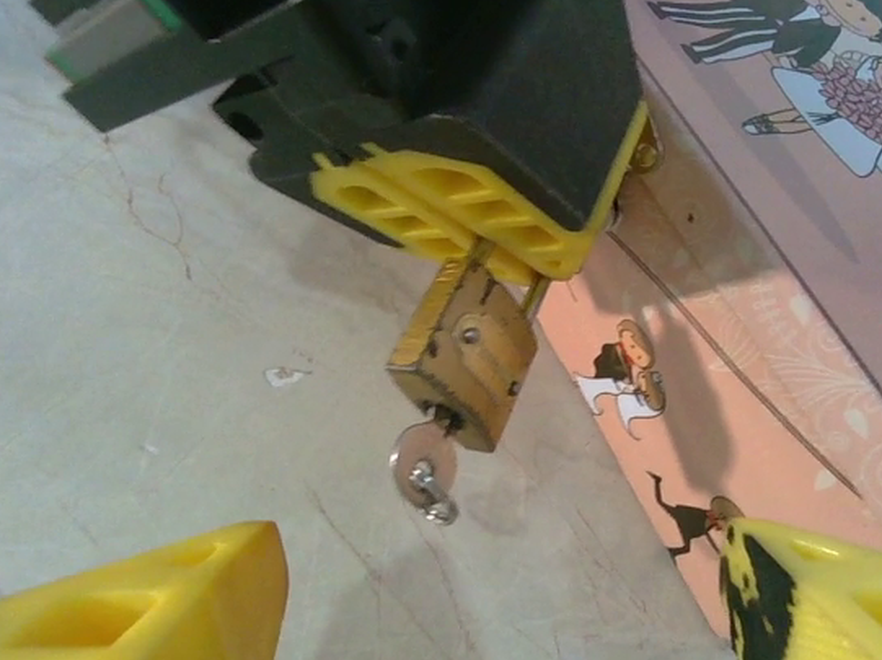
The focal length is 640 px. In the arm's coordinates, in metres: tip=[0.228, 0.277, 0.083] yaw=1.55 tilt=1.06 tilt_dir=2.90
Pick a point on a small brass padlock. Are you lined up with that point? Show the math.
Small brass padlock: pixel (463, 352)
Where the gripper would land if lowered straight down: (397, 615)
Error right in the picture ≈ -0.005 m, ignoring height (the point only appears right of the landing spot because of the viewpoint)
Error up in the picture ≈ 0.036 m
Picture right, in the arm's axes = (cos(yaw), sin(yaw)) = (cos(1.55), sin(1.55)) = (0.021, 1.000)
Picture up, in the arm's axes = (-sin(yaw), cos(yaw)) = (-1.000, 0.021)
Move = error right · picture right + error up · picture up = -0.005 · (0.021, 1.000) + 0.036 · (-1.000, 0.021) = (-0.036, -0.004) m
Goal = tip + move = (0.228, 0.277) + (-0.036, -0.004) = (0.192, 0.273) m
Distance to move = √((-0.036)² + (-0.004)²) = 0.036 m
Lined up (within 0.02 m)? 0.036 ≥ 0.02, so no
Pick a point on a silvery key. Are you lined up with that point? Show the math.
Silvery key: pixel (423, 466)
Where the gripper would land if lowered straight down: (397, 615)
Error right in the picture ≈ -0.007 m, ignoring height (the point only appears right of the landing spot because of the viewpoint)
Error up in the picture ≈ 0.019 m
Picture right, in the arm's axes = (cos(yaw), sin(yaw)) = (cos(1.55), sin(1.55)) = (0.021, 1.000)
Picture up, in the arm's axes = (-sin(yaw), cos(yaw)) = (-1.000, 0.021)
Move = error right · picture right + error up · picture up = -0.007 · (0.021, 1.000) + 0.019 · (-1.000, 0.021) = (-0.019, -0.007) m
Goal = tip + move = (0.228, 0.277) + (-0.019, -0.007) = (0.209, 0.270) m
Distance to move = √((-0.019)² + (-0.007)²) = 0.02025 m
Lined up (within 0.02 m)? 0.02025 ≥ 0.02, so no
